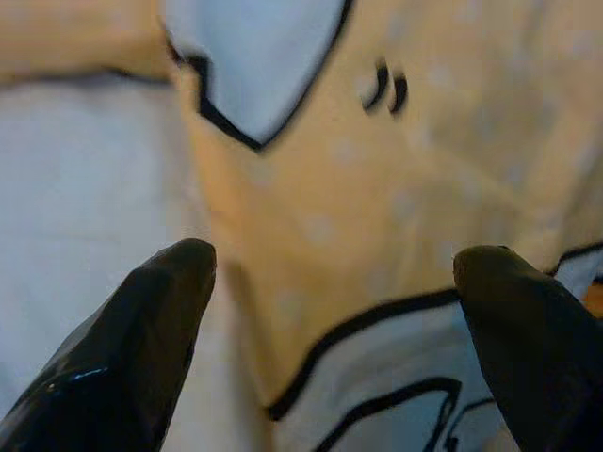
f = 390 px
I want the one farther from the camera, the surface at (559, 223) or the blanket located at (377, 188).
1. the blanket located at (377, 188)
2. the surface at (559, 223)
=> 2
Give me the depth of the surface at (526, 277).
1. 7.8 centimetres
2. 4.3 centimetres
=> 1
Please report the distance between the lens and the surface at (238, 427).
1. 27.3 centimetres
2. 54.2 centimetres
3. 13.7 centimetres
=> 3
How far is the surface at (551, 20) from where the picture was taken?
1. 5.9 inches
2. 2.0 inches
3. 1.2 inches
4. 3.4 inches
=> 1
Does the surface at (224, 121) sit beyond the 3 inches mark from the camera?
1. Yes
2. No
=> 1
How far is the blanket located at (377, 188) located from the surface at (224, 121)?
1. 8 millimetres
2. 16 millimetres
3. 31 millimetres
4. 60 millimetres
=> 4
